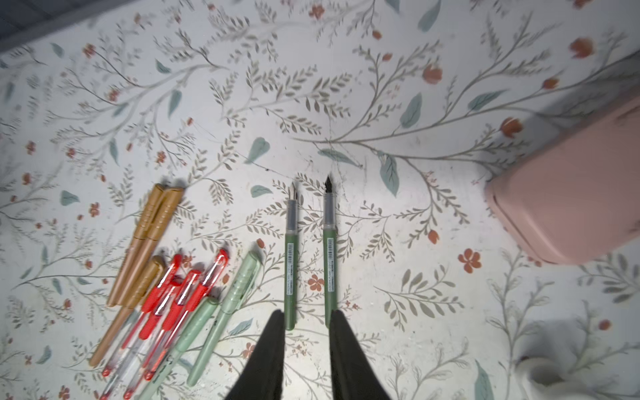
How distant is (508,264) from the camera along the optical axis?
17.4 centimetres

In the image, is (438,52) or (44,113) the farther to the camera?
(44,113)

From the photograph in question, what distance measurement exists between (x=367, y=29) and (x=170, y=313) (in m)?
0.323

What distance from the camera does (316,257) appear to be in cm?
20.7

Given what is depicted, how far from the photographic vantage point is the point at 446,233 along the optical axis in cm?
18.5

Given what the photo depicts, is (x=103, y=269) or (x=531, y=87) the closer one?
(x=531, y=87)

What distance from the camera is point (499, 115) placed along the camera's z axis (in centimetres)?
18.2

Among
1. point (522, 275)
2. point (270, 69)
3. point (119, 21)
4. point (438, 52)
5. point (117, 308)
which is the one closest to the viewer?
point (522, 275)

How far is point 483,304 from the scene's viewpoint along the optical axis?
0.575 feet

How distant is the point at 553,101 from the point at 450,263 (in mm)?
142

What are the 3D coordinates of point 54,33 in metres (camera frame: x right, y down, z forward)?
(-0.349, -0.208, 0.304)

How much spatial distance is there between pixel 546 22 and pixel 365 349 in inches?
10.57

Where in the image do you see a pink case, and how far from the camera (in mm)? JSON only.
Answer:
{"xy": [571, 201], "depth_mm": 143}

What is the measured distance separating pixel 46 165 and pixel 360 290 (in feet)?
1.364

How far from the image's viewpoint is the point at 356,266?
19.8 centimetres

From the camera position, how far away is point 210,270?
221 millimetres

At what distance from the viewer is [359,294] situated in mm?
196

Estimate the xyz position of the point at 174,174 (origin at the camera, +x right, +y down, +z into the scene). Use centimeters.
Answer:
(-15.0, -2.3, 24.8)
